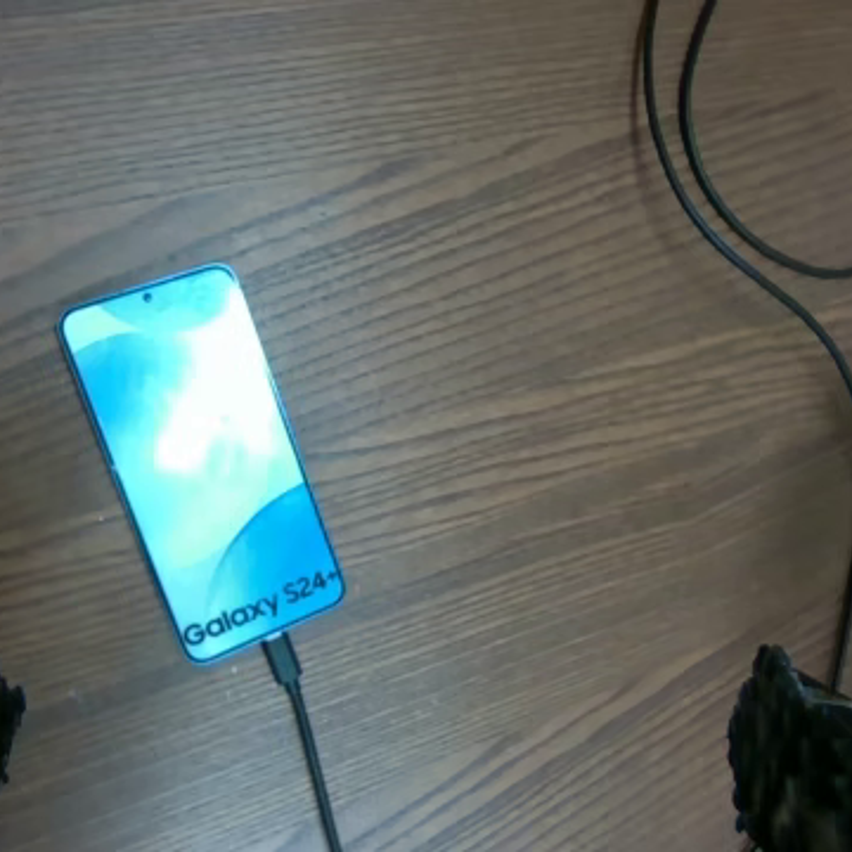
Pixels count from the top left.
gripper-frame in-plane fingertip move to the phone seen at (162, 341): 0.091m to the left; 0.036m down.
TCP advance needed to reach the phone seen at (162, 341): 0.229m.
